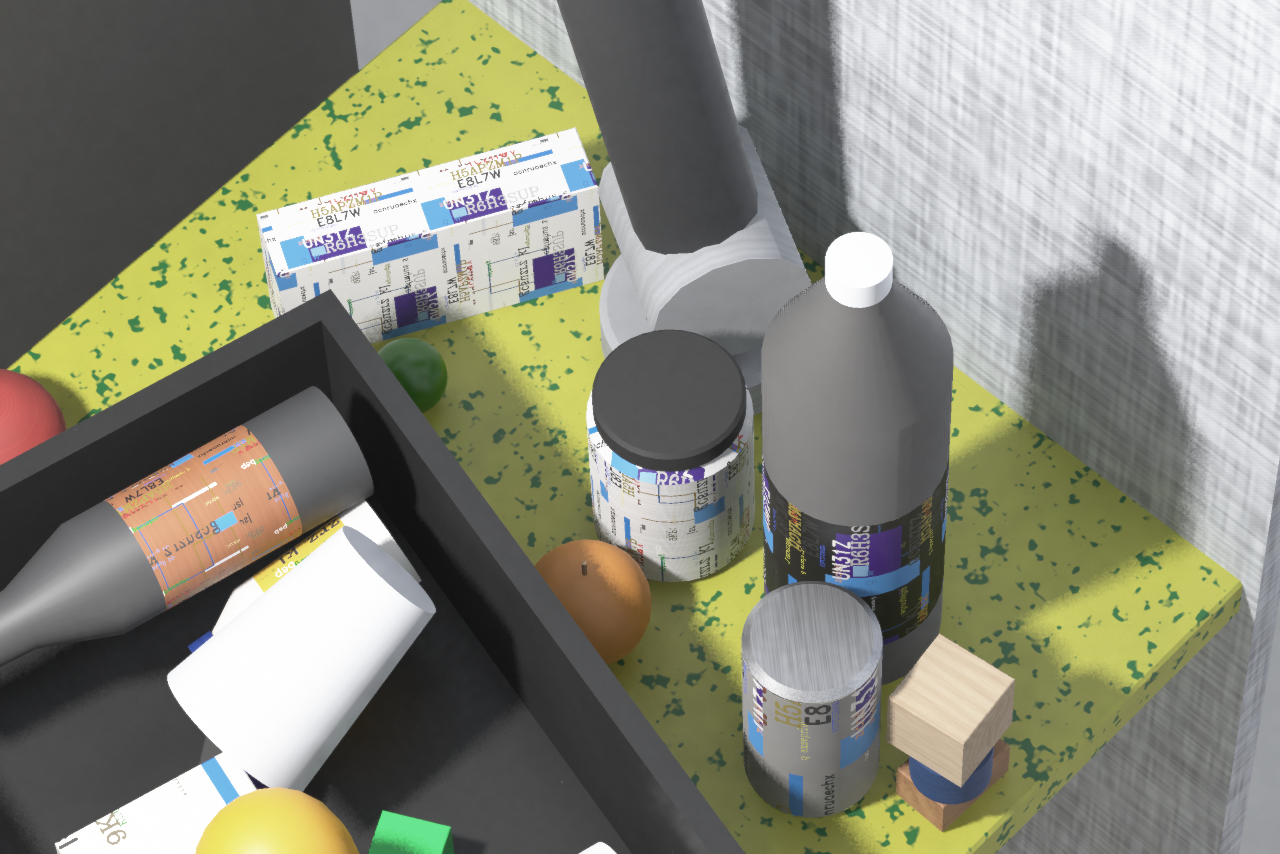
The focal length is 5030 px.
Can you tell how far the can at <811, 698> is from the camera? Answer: 2.33 metres
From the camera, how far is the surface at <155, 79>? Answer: 2.75 metres
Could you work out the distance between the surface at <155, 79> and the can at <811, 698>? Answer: 0.63 metres
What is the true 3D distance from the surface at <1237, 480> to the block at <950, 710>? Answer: 0.20 metres
